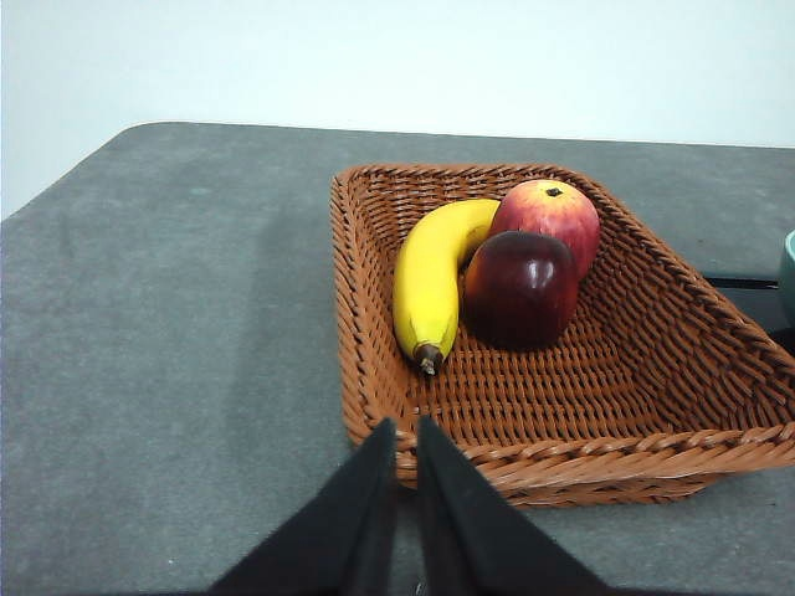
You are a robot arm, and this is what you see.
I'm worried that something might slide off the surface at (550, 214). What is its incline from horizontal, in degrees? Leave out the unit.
28
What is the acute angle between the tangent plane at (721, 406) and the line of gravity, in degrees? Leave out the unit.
24
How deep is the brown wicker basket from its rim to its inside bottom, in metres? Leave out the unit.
0.052
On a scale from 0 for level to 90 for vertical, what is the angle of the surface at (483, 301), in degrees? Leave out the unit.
83
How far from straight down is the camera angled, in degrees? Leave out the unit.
57
